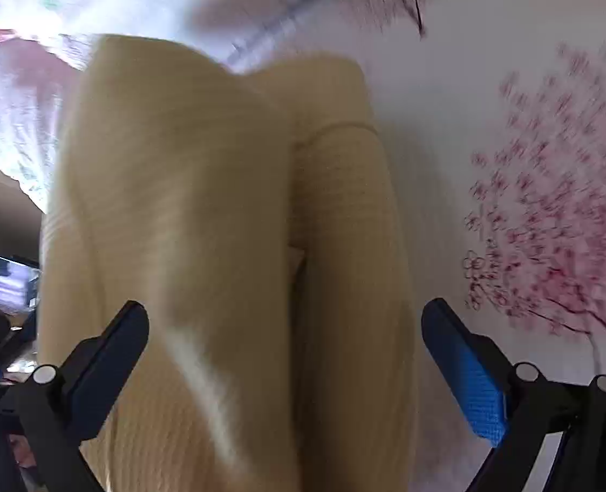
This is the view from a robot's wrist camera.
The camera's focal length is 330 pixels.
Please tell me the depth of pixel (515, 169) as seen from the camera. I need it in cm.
15.7 centimetres
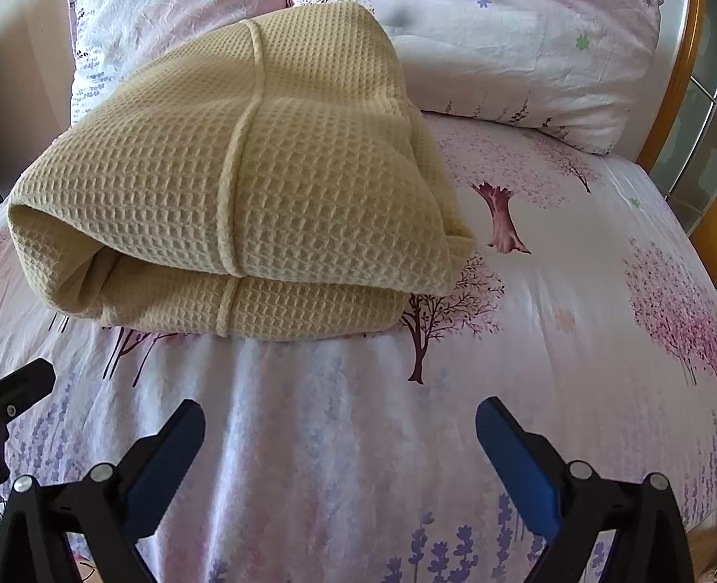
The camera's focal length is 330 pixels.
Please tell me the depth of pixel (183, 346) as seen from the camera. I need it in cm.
17.6 centimetres
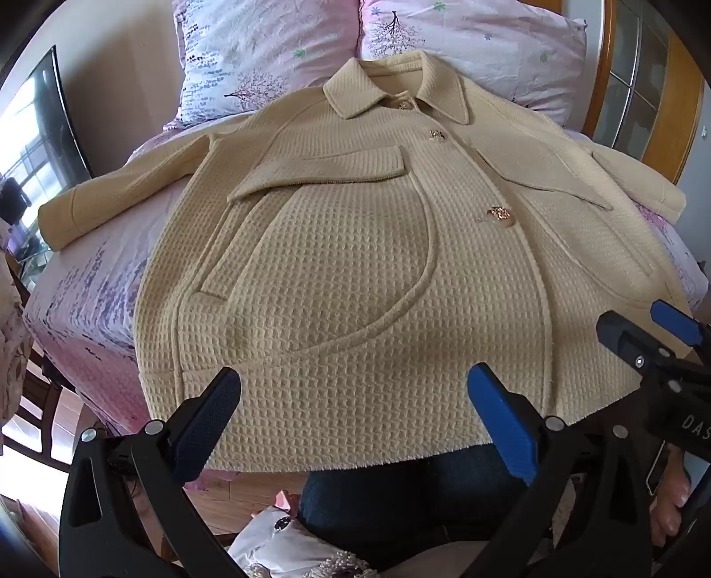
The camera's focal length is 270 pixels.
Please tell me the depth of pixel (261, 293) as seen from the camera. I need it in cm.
15.6 centimetres
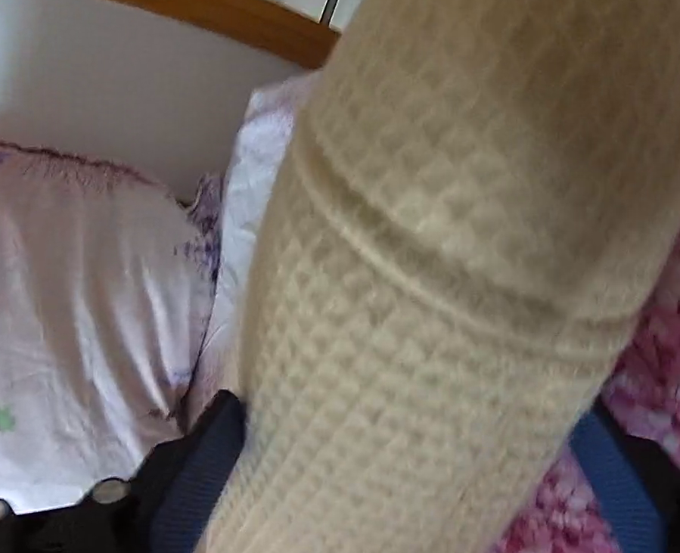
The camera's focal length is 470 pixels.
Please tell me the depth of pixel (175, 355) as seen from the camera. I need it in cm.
35.7 centimetres
